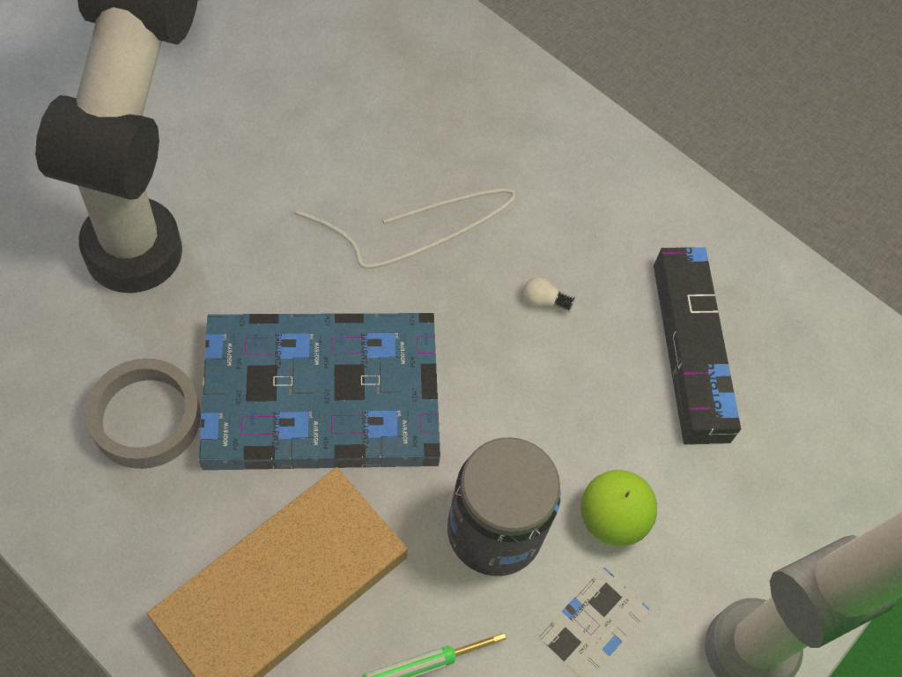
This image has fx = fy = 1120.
What's the range from the camera to the box at pixel [279, 583]? (in centimeters) Return JSON.
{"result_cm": 92.2}
How far from the spot at [497, 481] is the spot at [115, 588]? (in centimeters) Return JSON.
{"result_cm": 33.7}
Which is at less depth: the book at pixel [319, 391] or the spot at [402, 115]? Return JSON.
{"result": "book at pixel [319, 391]"}
